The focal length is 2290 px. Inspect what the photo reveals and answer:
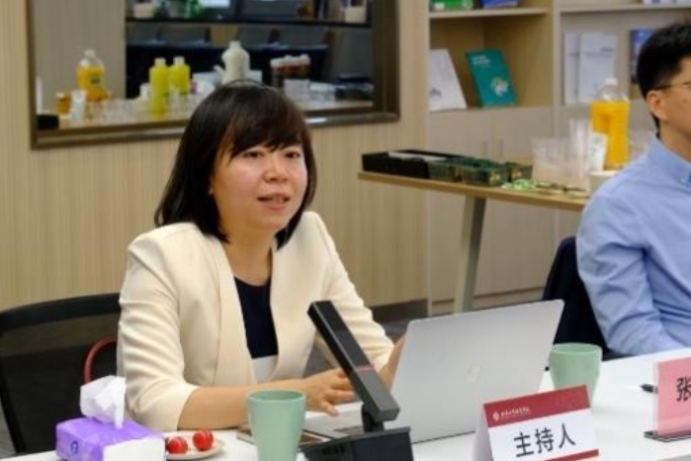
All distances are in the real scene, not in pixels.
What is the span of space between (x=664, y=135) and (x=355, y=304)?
49.6 inches

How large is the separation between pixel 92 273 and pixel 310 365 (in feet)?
2.83

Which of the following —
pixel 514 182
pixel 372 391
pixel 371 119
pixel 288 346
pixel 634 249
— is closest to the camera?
pixel 372 391

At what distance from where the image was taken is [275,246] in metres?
4.18

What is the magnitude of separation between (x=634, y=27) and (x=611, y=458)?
7.20m

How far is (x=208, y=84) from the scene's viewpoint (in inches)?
349

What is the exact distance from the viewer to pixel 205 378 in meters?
4.03

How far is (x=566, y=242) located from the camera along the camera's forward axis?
5.10 m

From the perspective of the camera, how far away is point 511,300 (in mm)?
9872

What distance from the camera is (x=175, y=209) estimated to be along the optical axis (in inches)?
162

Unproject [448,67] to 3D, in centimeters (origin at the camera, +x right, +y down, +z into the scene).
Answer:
(44, -69, 971)

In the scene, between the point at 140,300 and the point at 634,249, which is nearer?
the point at 140,300

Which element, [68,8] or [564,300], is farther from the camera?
[68,8]

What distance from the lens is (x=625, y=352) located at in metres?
4.94

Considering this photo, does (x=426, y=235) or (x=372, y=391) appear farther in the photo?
(x=426, y=235)

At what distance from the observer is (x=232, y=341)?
400cm

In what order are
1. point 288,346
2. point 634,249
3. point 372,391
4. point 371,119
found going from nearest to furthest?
point 372,391, point 288,346, point 634,249, point 371,119

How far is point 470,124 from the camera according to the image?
31.4 feet

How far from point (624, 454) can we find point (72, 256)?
4956mm

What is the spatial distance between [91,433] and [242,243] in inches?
31.8

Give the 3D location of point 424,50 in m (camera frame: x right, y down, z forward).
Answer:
(0.32, -0.73, 9.29)

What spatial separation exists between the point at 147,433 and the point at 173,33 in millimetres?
5464

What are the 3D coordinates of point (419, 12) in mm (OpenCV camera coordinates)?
(299, -880, 9232)
